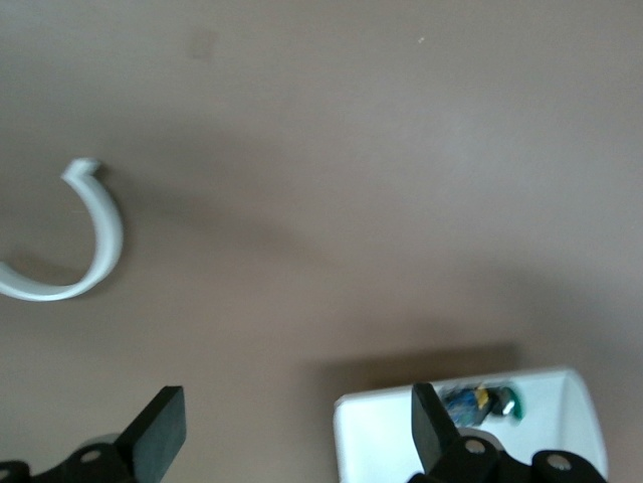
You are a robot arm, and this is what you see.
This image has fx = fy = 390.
Query: Based on this photo, what's the distance between the white curved strip at (x=99, y=230) and the drawer at (x=377, y=438)? Reply in plain English.
Result: Best guess: 41.6 centimeters.
Query: Q: distance between the button at (x=486, y=403) and the surface at (x=571, y=107)? Reply in plain English.
Result: Straight line: 33.1 centimeters.
Query: Can you tell how far the button at (x=486, y=403) is from the camera? Reply in plain English.
Result: Its depth is about 42.8 centimeters.
Query: Camera distance of the drawer at (x=377, y=438)? Reply in plain English.
Result: Approximately 50.0 centimeters.
Query: Which has the larger distance to the camera, the surface at (x=71, y=415) or the white curved strip at (x=99, y=230)? Reply in plain English.
Result: The surface at (x=71, y=415) is the more distant one.
Query: Say the depth of the surface at (x=198, y=320). Reply in plain English.
Result: Roughly 46.5 centimeters from the viewpoint.
Query: What's the 3D distance the surface at (x=198, y=320) to the surface at (x=247, y=156)? Reply in plain English.
Result: About 20.4 centimeters.
